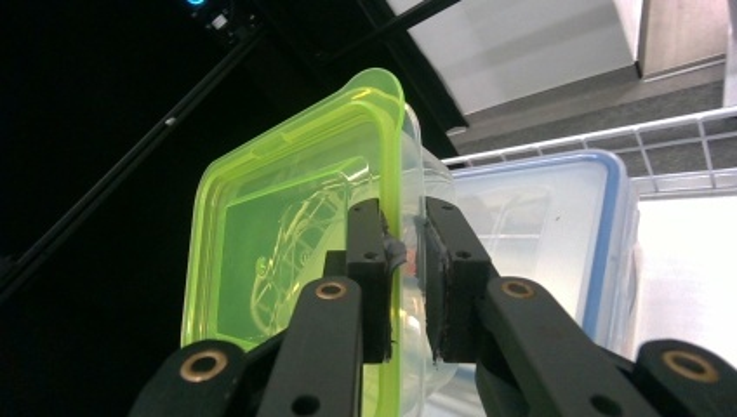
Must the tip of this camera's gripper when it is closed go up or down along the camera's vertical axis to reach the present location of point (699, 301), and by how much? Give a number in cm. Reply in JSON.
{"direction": "down", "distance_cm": 3.7}

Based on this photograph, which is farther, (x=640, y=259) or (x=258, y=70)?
(x=258, y=70)

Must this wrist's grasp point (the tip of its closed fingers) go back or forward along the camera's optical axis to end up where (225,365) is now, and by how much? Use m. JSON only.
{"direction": "back", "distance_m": 0.055}

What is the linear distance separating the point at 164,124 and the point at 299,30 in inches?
22.15

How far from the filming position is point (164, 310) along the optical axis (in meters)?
1.052

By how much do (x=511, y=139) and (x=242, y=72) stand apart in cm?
111.6

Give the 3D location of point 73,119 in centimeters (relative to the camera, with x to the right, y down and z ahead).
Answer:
(-73.3, -22.2, 93.5)

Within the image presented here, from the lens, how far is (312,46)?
132.4 cm

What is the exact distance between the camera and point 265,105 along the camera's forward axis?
1.284 m

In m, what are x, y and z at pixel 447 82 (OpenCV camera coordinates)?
(0.377, -0.593, 1.783)

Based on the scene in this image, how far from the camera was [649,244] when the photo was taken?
204mm

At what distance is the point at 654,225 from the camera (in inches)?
8.23

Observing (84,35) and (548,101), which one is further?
(548,101)

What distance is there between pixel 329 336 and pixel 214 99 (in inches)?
48.99

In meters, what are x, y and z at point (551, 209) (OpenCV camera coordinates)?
(0.086, 0.001, 0.176)

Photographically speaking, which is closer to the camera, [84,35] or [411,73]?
[84,35]

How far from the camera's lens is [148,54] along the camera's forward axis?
106.6 centimetres

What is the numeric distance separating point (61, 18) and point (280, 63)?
1.958 ft

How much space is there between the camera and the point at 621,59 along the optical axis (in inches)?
55.58

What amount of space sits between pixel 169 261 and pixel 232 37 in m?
0.721

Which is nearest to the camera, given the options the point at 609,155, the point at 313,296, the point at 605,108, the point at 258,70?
the point at 313,296

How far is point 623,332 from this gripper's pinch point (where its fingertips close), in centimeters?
9.8

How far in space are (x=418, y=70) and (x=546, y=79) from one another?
1.780 feet

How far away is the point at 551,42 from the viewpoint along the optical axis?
57.30 inches

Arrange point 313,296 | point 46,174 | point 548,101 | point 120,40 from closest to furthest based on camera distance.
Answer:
point 313,296 < point 46,174 < point 120,40 < point 548,101

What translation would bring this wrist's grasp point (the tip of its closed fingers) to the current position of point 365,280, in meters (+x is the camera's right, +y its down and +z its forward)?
(-0.009, 0.009, -0.032)

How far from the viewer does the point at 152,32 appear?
1.075 meters
